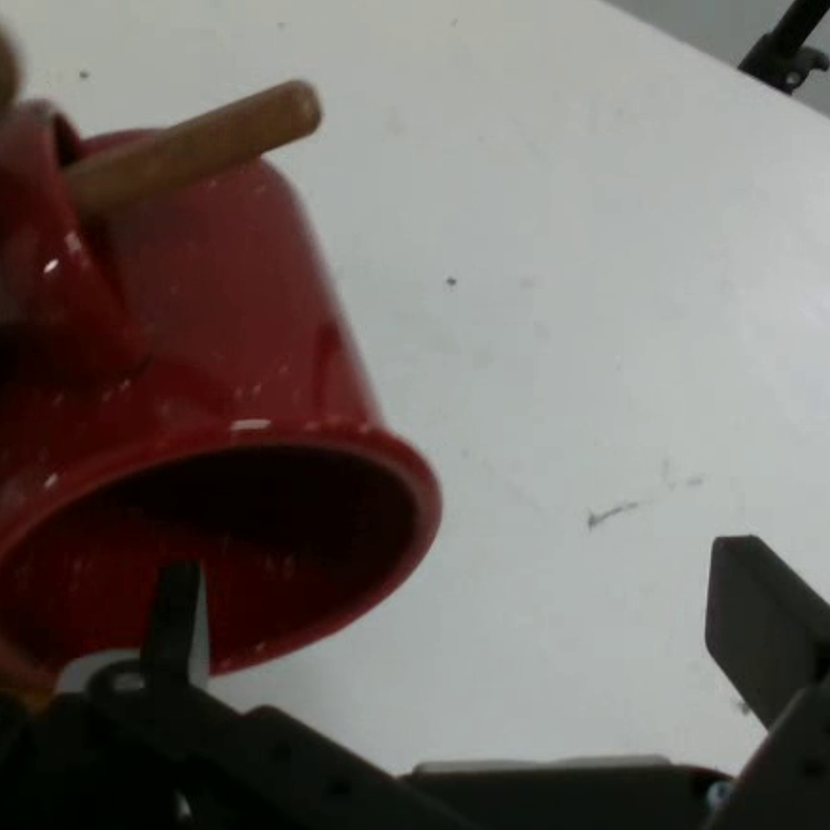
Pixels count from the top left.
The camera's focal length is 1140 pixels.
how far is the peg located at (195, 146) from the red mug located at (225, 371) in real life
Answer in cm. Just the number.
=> 4.0
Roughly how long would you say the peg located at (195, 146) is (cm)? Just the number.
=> 4.3
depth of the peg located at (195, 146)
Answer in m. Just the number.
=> 0.183
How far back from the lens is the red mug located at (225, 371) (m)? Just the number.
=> 0.202
